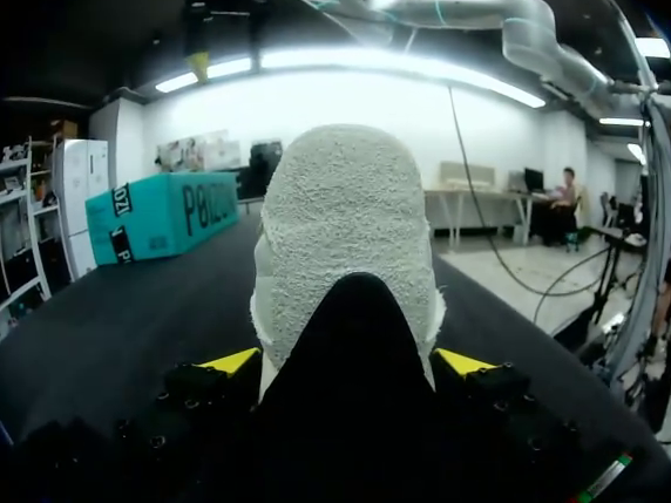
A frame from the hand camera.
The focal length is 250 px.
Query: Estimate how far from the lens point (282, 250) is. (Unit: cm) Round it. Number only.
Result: 8
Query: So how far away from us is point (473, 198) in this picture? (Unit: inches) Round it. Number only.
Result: 117
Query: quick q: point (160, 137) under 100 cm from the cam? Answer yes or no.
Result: No.
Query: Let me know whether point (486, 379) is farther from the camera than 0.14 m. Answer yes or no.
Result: No.
